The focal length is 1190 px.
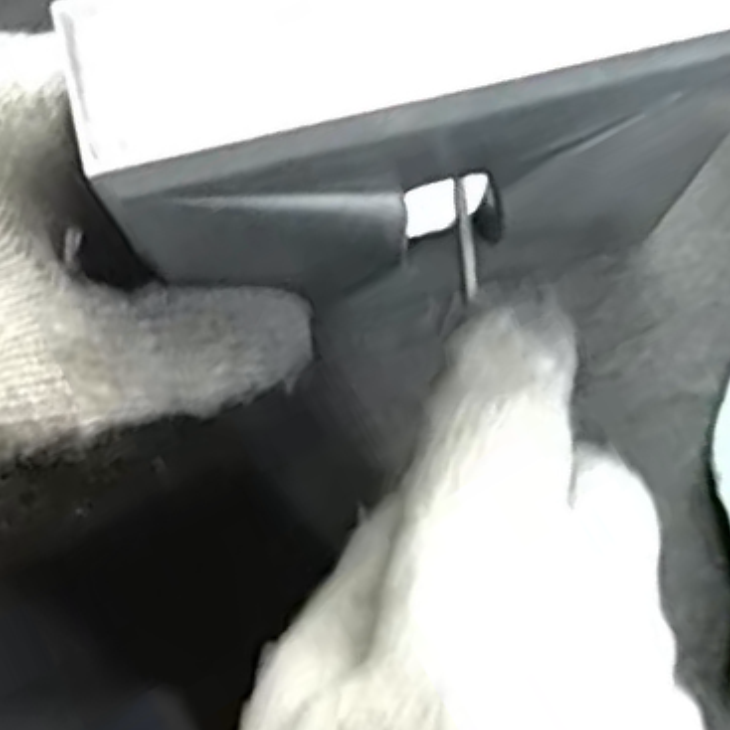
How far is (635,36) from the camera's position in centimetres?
20.0

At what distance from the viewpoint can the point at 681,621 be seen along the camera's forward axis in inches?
12.09

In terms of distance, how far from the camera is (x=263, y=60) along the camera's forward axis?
7.84 inches

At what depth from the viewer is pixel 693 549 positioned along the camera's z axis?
1.013ft

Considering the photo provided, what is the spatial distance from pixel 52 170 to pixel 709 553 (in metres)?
0.186

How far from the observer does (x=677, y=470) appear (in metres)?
0.313

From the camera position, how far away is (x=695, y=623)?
307 mm

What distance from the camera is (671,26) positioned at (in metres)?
0.200

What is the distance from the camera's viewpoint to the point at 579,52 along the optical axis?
0.656 ft

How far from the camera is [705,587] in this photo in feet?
1.008

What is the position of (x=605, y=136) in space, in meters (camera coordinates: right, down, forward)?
(0.047, -0.045, 0.231)

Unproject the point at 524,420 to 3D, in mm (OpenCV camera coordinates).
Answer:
(29, 10, 223)

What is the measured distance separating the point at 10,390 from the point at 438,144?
0.106m

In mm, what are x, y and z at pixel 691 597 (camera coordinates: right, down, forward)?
(81, 57, 308)
